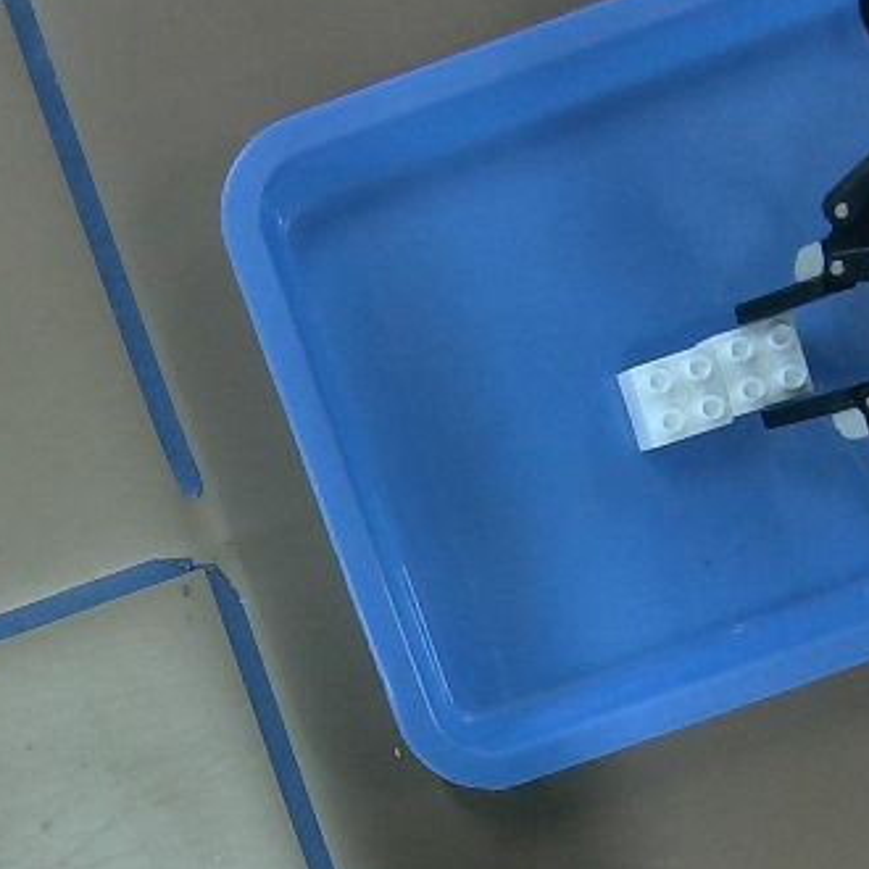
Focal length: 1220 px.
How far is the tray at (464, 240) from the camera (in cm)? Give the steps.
True size ≈ 26.3 cm
Opposite edges: (530, 30), (777, 691)
Size in pixels = √((777 − 530)² + (691 − 30)²) = 706 px
Depth = focal length × true size / size in pixels = 1220 × 26.3 / 706 = 45.4 cm
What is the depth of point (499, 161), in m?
0.483
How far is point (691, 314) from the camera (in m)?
0.487
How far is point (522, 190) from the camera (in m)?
0.484
